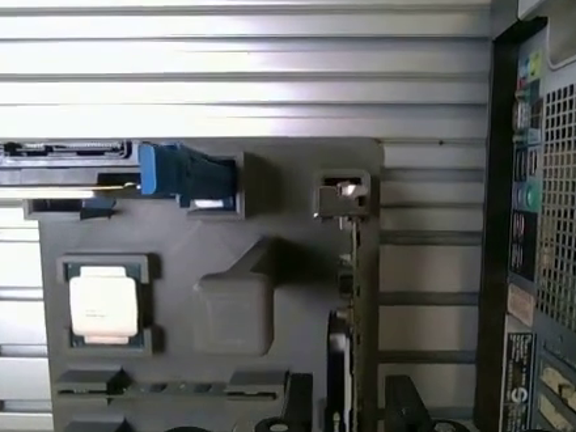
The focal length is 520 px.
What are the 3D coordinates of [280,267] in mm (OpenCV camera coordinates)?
(-4, 33, 327)

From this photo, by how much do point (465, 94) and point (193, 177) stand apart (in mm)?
194

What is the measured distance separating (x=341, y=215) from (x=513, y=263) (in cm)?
14.9

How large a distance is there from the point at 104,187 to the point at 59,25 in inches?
8.29

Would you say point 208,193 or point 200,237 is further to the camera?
point 200,237

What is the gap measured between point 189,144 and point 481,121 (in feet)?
0.602

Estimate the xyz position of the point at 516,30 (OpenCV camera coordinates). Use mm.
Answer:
(123, -100, 276)

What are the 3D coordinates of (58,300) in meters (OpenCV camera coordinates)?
(-0.149, 0.055, 0.337)

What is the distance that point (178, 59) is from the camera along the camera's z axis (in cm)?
33.2

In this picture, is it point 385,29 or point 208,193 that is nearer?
point 208,193

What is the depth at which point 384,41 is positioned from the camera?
0.321m

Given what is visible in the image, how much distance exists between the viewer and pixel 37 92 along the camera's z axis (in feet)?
1.117

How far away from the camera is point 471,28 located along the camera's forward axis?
0.315m

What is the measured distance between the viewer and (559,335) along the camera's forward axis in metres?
0.234

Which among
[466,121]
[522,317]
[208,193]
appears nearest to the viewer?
[208,193]

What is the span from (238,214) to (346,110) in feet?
0.323

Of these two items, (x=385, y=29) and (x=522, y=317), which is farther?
(x=385, y=29)

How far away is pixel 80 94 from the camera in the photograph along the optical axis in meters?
0.338

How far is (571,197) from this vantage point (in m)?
0.228

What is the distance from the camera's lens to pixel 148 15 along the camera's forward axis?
33.2cm

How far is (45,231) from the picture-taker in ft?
1.105

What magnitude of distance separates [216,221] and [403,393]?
21.5 cm

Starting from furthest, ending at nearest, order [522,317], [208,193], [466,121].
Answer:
[466,121], [522,317], [208,193]
